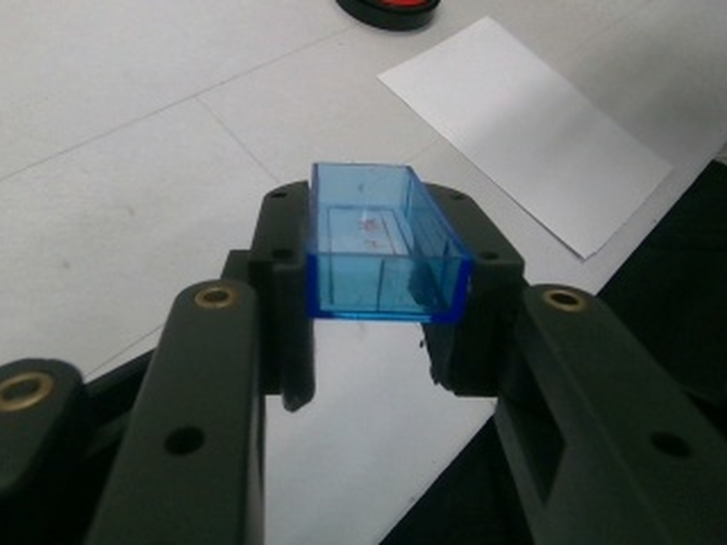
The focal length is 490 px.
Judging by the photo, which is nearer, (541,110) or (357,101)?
(357,101)

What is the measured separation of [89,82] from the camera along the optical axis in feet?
0.740

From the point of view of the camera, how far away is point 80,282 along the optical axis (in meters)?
0.178

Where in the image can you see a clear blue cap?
[380, 241]

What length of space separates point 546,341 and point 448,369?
0.99 inches

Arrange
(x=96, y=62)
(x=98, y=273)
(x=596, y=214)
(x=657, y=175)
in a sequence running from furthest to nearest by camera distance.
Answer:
(x=657, y=175) > (x=596, y=214) > (x=96, y=62) > (x=98, y=273)

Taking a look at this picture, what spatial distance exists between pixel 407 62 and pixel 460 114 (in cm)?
4.6

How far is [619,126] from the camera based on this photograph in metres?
0.305

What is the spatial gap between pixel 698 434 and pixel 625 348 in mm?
16

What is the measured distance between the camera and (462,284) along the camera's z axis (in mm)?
86

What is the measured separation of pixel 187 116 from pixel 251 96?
0.115ft

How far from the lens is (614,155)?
29.1 cm

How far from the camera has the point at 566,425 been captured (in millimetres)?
64

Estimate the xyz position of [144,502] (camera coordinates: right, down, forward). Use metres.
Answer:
(-0.020, 0.021, 0.043)

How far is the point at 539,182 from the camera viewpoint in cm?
26.5

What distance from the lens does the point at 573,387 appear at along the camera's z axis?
0.205ft

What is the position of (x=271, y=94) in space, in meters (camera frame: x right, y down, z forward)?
(-0.048, -0.092, 0.251)

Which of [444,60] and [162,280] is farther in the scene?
[444,60]
